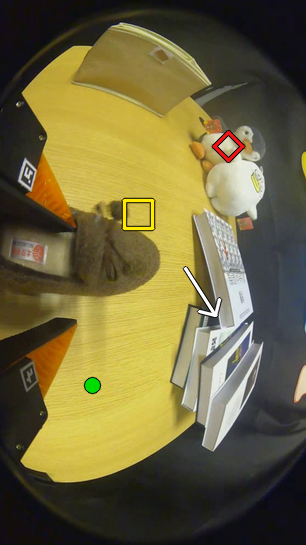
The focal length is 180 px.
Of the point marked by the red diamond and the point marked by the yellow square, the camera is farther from the point marked by the red diamond.
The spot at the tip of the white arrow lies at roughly 35.1 centimetres from the camera.
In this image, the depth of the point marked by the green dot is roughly 19.3 centimetres.
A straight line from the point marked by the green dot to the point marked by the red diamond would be 57.9 centimetres long.
